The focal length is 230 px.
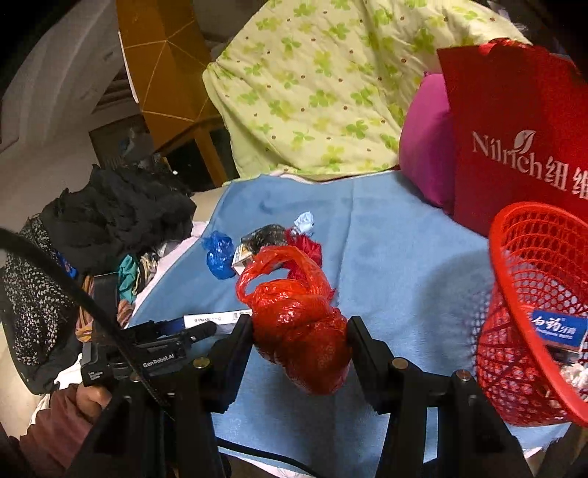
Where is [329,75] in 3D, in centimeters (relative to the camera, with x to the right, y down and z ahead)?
(14.7, -83.6, 76.5)

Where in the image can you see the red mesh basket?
(529, 257)

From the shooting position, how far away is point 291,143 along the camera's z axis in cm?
89.5

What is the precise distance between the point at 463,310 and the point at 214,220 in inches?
30.76

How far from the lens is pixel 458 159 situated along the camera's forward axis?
279mm

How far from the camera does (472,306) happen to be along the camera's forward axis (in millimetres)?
221

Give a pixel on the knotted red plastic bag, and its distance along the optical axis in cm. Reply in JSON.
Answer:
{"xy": [297, 327], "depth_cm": 11.4}

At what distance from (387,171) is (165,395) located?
876 mm

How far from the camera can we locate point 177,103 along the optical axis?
842mm

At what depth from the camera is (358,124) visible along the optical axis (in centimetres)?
82.1

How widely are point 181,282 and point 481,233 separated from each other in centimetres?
67.7

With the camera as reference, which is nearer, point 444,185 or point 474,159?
point 474,159

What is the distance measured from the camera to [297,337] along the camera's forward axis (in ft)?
0.363

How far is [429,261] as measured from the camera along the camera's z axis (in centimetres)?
31.6

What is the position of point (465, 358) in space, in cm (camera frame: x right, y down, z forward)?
(18.2, 10.7, 17.7)

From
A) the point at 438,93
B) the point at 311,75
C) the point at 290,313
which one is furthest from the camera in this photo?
the point at 311,75

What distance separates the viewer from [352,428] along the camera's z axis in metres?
0.174

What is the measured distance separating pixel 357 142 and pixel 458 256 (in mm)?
723

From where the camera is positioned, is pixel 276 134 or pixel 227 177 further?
pixel 227 177
